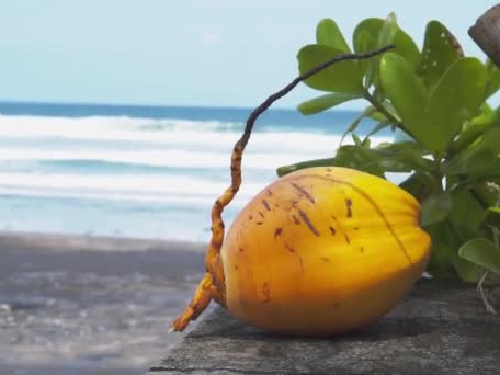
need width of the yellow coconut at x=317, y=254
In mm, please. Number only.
179
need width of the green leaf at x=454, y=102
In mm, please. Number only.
58
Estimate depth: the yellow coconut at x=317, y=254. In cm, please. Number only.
144.9
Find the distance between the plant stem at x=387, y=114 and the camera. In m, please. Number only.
1.828
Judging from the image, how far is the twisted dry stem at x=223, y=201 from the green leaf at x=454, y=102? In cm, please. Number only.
32.2
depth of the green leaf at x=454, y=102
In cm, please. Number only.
160.9
